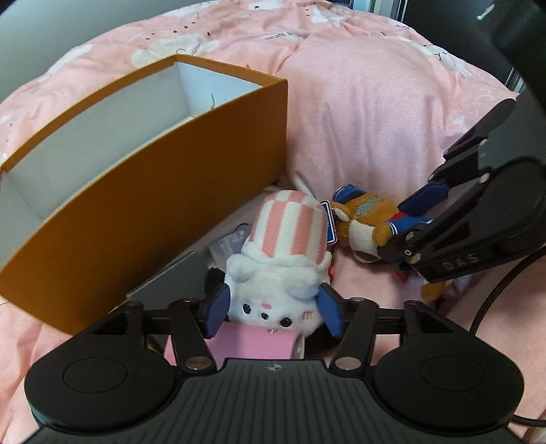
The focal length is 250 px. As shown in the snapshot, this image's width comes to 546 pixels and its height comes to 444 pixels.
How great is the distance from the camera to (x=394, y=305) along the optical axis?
19.5cm

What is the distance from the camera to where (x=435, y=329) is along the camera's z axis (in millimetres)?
73

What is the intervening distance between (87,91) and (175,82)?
0.183 metres

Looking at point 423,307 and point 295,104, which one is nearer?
point 423,307

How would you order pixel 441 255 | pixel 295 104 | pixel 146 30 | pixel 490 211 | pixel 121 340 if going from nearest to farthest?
pixel 121 340
pixel 490 211
pixel 441 255
pixel 295 104
pixel 146 30

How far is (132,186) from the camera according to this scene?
158 millimetres

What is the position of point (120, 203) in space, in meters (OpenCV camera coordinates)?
(-0.109, -0.017, 0.157)

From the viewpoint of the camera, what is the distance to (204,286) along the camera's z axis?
0.200 m

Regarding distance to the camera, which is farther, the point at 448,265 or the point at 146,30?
the point at 146,30

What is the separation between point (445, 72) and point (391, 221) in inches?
10.24

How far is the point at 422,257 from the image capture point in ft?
0.392

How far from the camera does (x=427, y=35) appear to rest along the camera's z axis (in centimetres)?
108.9

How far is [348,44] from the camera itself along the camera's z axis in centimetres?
24.8

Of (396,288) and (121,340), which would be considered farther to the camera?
(396,288)

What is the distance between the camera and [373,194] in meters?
0.221

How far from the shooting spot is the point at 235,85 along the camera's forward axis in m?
0.250

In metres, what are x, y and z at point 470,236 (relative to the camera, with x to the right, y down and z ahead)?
(0.086, 0.003, 0.088)

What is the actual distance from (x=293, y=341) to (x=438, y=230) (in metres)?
0.101

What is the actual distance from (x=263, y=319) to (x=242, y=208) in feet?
0.511

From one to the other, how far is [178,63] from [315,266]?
34.0cm

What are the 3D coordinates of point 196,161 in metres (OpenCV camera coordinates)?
(-0.061, -0.053, 0.189)

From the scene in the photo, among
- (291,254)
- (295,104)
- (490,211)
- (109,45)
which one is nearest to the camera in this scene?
(490,211)

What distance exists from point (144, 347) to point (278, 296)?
86mm
